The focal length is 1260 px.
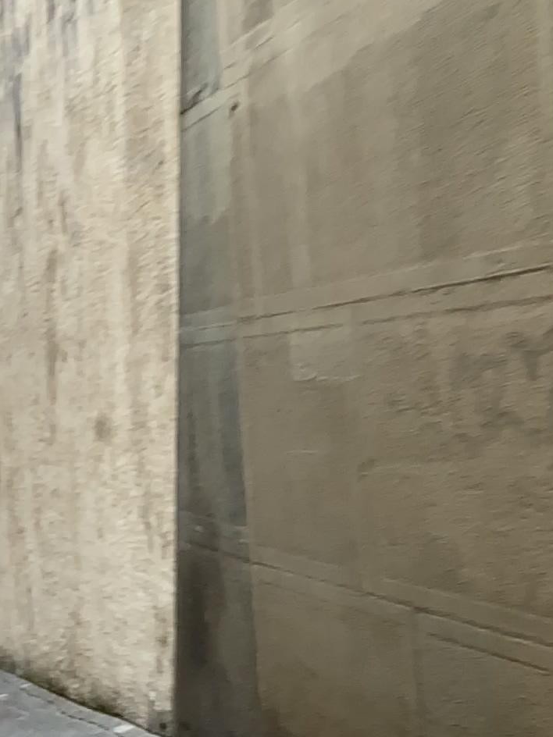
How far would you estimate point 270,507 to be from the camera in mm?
4541

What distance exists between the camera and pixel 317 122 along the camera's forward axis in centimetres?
393

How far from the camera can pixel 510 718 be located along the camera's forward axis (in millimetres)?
3203

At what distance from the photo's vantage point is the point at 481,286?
320 cm

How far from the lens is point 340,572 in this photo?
4006 mm

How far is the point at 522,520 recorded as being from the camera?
3.12m

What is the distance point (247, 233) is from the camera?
15.0 feet

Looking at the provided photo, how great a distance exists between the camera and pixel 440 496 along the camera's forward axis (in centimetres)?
344

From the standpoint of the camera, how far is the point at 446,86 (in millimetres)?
3268
